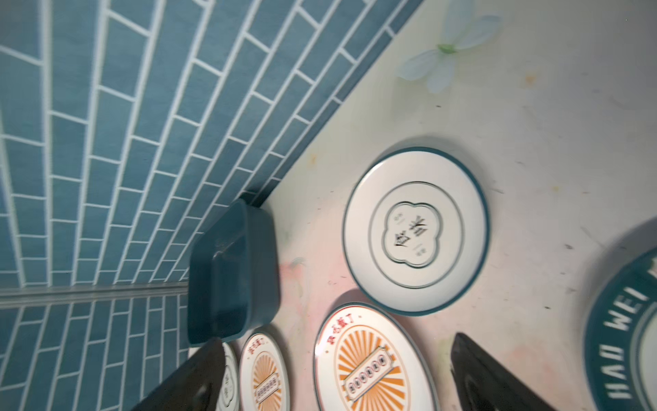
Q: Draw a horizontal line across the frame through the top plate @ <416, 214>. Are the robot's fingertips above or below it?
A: Below
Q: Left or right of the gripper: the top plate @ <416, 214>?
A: Right
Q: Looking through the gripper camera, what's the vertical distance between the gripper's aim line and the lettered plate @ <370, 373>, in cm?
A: 21.5 centimeters down
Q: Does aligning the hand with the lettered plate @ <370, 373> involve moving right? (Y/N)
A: Y
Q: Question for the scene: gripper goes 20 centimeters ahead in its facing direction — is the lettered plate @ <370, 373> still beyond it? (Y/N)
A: N
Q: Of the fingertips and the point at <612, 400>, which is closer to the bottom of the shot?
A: The point at <612, 400>
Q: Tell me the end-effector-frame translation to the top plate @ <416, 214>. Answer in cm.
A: 10.3 centimeters right / 4.0 centimeters down / 19.0 centimeters forward
